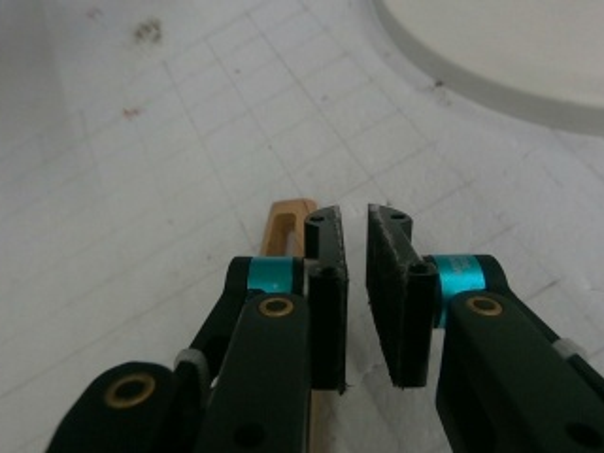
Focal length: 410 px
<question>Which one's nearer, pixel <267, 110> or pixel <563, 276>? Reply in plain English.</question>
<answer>The nearer one is pixel <563, 276>.</answer>
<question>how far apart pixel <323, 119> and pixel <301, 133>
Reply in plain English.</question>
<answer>Approximately 10 mm.</answer>
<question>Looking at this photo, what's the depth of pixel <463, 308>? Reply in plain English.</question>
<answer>Pixel <463, 308> sits about 66 mm away.</answer>
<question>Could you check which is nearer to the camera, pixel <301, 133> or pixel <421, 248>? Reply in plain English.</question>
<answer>Should be pixel <421, 248>.</answer>
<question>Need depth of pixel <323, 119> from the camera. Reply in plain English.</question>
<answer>Around 159 mm.</answer>
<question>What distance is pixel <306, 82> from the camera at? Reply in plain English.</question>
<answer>Roughly 170 mm from the viewpoint.</answer>
